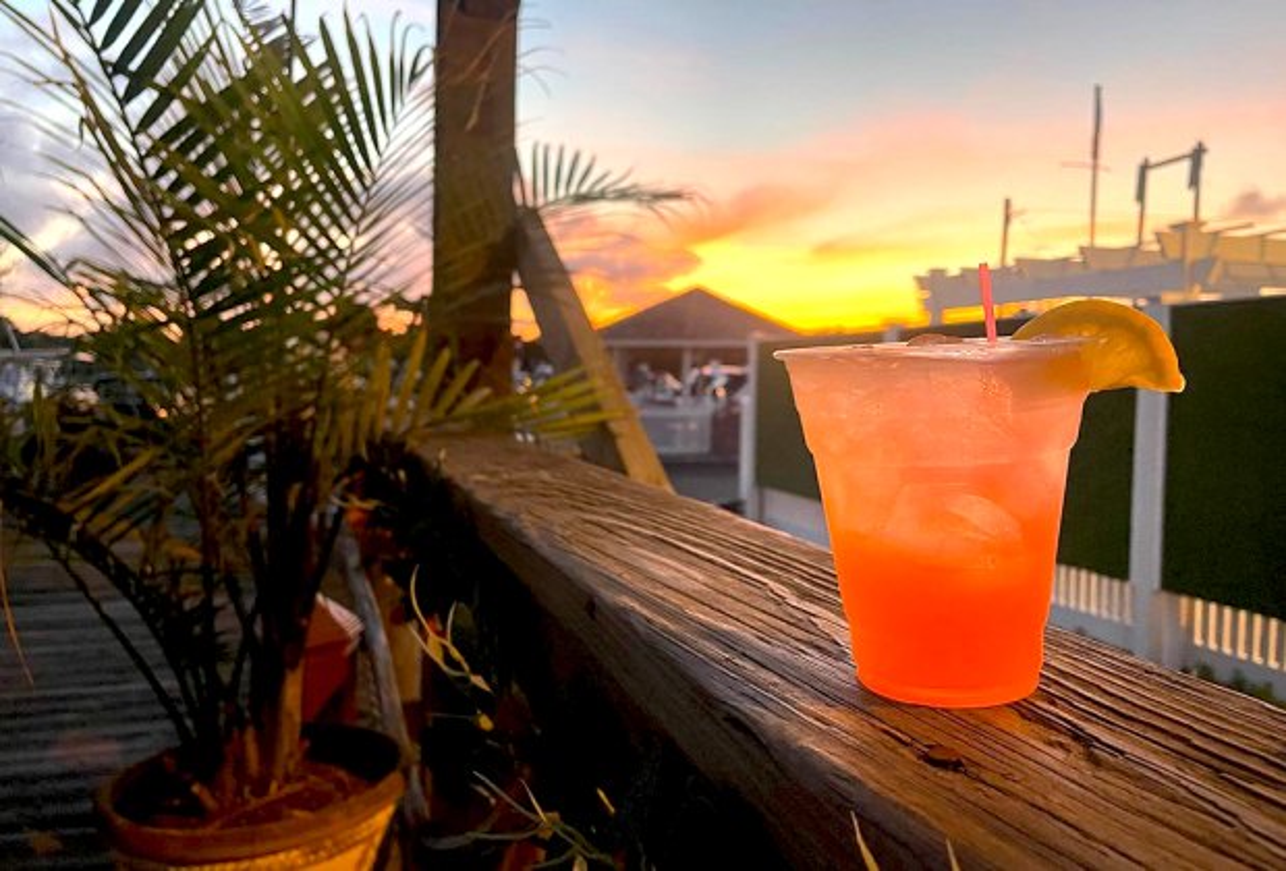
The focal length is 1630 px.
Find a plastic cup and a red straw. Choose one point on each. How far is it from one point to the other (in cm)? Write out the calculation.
Plastic cup: pixel (942, 507), depth ≈ 47.9 cm
Red straw: pixel (988, 299), depth ≈ 50.8 cm
Difference across the image ≈ 6.6 cm
Depth difference = 50.8 - 47.9 = 2.9 cm
Distance = √(difference across the image² + depth difference²) = √(6.6² + 2.9²) = 7.2 cm
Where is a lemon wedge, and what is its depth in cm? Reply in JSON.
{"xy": [1112, 345], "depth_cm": 47.9}
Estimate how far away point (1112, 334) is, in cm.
48.0
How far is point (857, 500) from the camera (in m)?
0.497
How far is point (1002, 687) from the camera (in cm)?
49.6
